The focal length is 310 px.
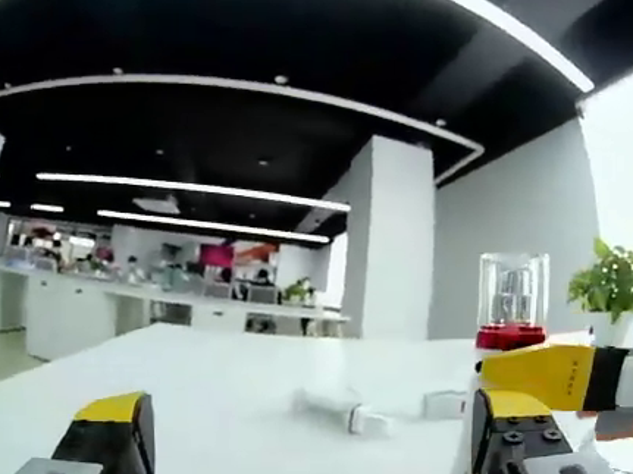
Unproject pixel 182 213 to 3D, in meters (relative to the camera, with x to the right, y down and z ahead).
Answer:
(-2.278, -0.420, 4.982)

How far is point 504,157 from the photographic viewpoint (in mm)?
2876

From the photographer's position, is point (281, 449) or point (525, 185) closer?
point (281, 449)

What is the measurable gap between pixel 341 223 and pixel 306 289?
3.948 ft

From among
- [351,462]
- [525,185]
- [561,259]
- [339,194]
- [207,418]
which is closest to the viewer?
[351,462]

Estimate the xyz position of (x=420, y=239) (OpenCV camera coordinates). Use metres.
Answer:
(1.032, 0.023, 2.968)

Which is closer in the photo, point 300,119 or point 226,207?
point 300,119

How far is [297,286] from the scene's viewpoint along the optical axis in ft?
16.42

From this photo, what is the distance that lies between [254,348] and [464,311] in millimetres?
3200

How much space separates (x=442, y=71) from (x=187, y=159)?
332.4 centimetres

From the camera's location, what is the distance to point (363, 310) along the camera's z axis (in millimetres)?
2742

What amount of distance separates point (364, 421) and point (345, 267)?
308.8cm

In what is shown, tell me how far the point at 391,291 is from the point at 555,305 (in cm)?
154.7

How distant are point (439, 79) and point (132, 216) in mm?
4976

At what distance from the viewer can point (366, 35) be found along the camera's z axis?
195.8cm

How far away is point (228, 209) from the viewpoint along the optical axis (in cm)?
504.5

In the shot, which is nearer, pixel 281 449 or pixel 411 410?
pixel 281 449

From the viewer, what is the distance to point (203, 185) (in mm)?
4520

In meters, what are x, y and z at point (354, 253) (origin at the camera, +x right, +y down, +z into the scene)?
(0.390, 0.164, 3.166)

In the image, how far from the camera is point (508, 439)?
6.0 cm

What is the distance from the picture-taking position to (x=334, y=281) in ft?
16.08

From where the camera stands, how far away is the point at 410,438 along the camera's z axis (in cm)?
26.4

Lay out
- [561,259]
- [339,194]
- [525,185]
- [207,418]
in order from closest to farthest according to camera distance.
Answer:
[207,418]
[561,259]
[525,185]
[339,194]
